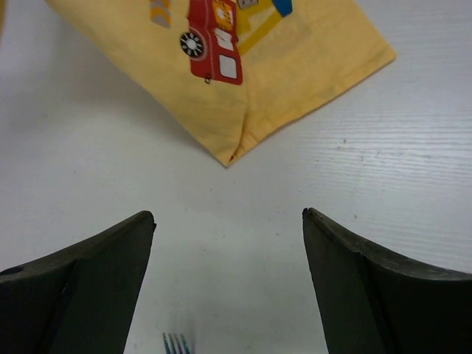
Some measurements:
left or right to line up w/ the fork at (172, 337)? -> Left.
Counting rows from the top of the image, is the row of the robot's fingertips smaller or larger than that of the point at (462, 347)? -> Smaller.
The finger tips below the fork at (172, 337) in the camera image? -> No.
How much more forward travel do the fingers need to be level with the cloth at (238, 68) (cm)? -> 14.7 centimeters.
